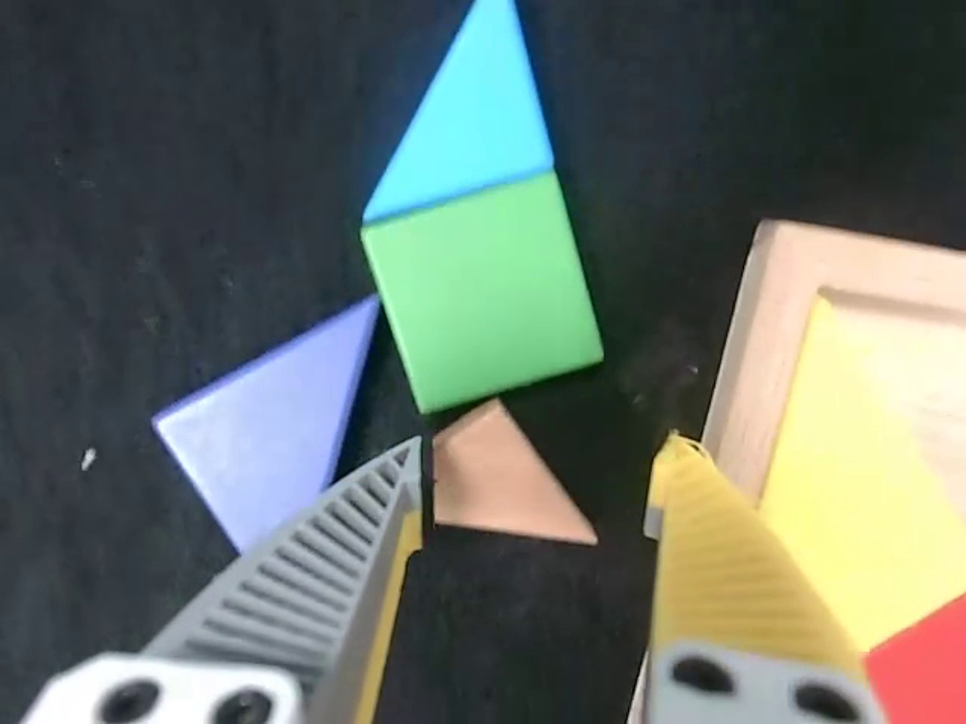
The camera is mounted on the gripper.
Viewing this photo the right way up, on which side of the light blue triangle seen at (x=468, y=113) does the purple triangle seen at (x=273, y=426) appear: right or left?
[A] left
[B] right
A
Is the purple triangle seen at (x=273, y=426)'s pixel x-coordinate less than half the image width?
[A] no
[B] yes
B
